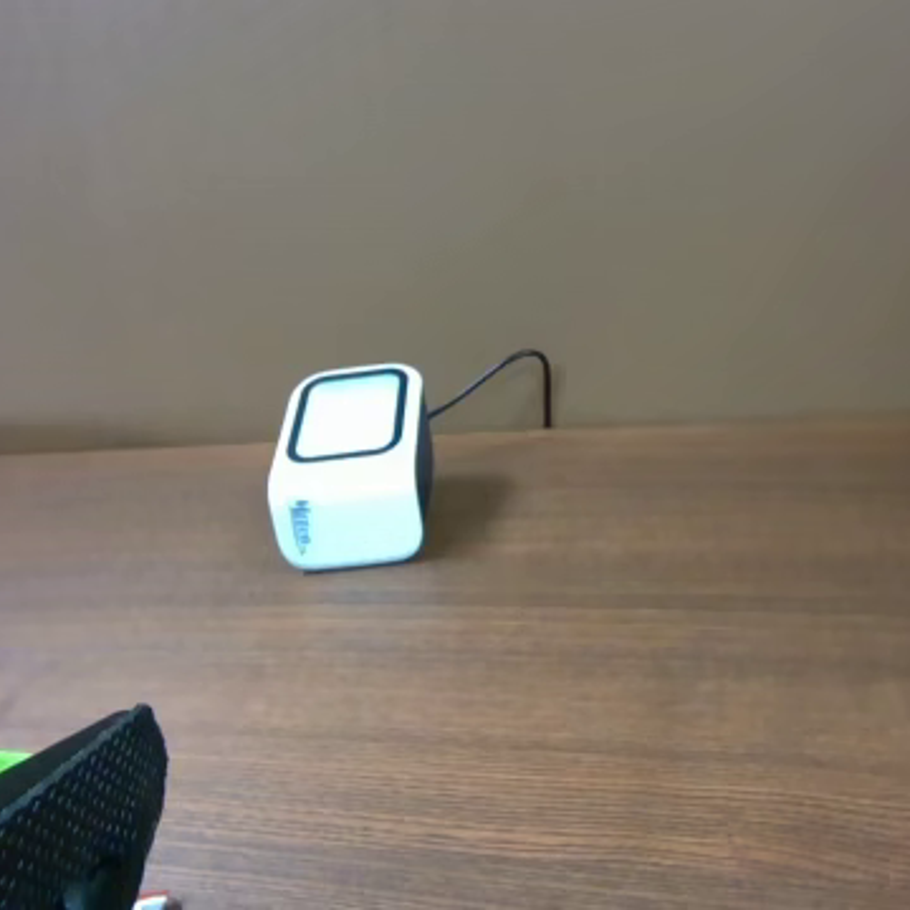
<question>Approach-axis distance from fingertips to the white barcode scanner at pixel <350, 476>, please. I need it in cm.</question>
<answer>36 cm.</answer>
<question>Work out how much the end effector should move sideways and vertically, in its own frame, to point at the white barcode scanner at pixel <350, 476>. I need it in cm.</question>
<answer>Left by 12 cm, down by 14 cm.</answer>
